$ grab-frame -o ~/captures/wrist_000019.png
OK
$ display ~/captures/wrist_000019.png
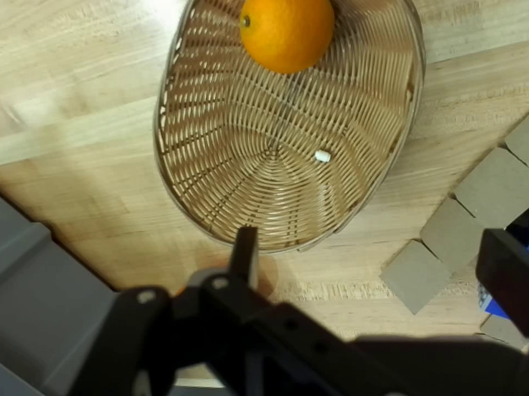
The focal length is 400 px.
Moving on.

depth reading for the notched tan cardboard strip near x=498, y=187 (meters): 0.274
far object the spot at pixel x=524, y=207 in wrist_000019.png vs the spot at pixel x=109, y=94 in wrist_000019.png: spot at pixel x=109, y=94 in wrist_000019.png
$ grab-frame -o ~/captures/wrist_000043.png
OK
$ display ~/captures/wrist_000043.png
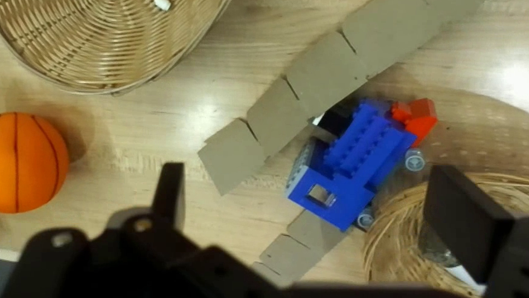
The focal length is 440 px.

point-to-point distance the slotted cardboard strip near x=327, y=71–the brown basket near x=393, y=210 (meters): 0.102
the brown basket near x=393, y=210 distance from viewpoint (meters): 0.295
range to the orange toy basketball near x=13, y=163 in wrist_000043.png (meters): 0.338
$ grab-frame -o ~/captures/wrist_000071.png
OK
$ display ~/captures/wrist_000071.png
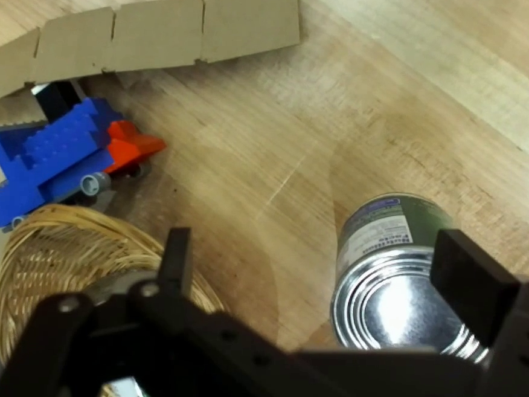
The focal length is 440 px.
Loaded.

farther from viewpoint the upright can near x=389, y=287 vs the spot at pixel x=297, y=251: spot at pixel x=297, y=251
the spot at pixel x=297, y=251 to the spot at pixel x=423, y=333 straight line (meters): 0.102
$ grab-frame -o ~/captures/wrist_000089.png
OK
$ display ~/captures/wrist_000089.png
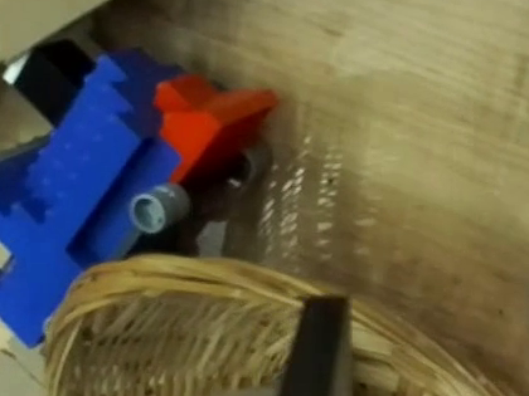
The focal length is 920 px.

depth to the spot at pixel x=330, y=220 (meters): 0.299
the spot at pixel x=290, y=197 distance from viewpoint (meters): 0.303
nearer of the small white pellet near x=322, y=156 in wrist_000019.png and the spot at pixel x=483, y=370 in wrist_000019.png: spot at pixel x=483, y=370 in wrist_000019.png
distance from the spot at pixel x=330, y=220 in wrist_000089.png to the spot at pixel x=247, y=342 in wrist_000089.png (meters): 0.052
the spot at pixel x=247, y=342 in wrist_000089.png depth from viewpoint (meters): 0.316
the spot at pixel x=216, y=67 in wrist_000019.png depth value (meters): 0.300
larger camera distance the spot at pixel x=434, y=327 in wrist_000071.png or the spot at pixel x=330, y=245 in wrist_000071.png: spot at pixel x=330, y=245 in wrist_000071.png
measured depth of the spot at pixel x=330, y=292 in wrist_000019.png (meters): 0.402
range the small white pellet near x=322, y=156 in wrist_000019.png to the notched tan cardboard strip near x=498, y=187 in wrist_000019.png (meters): 0.129
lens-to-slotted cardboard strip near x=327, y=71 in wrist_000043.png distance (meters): 0.311
